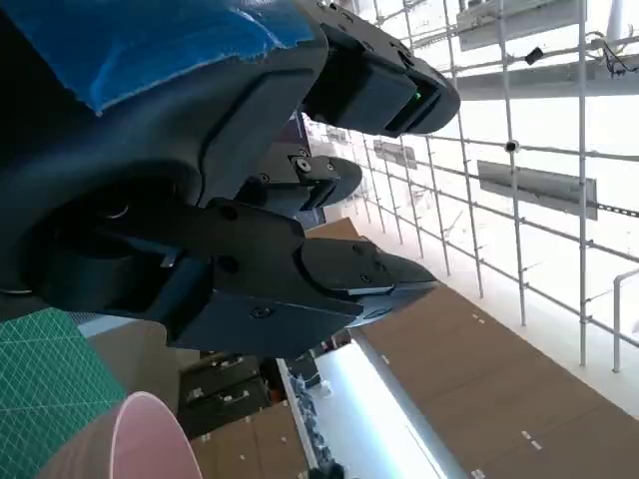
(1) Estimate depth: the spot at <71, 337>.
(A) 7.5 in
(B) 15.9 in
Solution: B
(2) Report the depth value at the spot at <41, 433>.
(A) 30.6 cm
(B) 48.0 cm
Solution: A
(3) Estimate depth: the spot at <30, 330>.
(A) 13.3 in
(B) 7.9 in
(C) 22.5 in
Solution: A
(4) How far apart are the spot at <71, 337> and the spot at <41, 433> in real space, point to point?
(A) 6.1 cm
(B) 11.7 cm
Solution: B
